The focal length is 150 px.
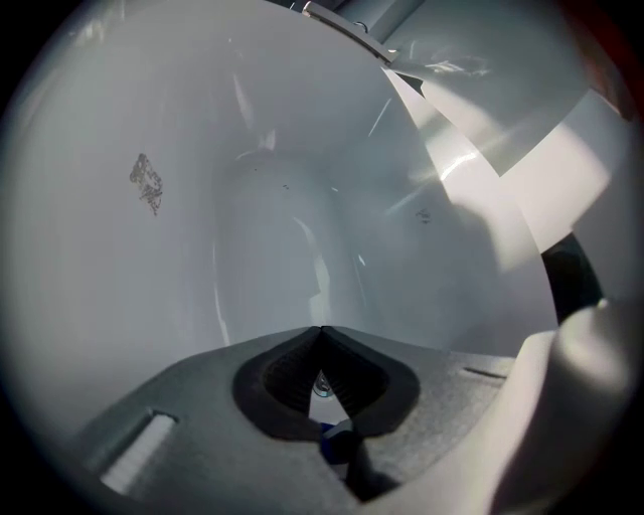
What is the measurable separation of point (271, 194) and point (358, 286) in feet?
1.267

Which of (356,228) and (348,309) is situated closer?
(348,309)

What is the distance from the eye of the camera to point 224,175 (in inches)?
14.38

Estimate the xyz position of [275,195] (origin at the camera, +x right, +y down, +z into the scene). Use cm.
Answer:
(-14.5, -18.5, 44.1)

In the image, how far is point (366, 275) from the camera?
446 mm

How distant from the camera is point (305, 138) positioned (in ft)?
1.529

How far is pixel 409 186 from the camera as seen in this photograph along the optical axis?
379 millimetres

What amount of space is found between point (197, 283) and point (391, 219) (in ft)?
1.677

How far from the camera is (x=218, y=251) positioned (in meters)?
0.310

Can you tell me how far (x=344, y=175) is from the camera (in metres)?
0.523

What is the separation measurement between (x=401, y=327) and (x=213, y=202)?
1.954 ft

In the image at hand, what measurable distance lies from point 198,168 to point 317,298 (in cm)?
46.4

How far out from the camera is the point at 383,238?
1.401ft

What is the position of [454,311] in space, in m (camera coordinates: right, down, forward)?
(0.306, 0.130, 0.276)

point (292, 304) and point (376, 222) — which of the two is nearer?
point (292, 304)

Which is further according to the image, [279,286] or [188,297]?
[279,286]

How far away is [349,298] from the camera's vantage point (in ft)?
1.389

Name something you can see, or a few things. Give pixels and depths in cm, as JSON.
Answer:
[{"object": "curved tub wall", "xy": [302, 201], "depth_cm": 47.8}]
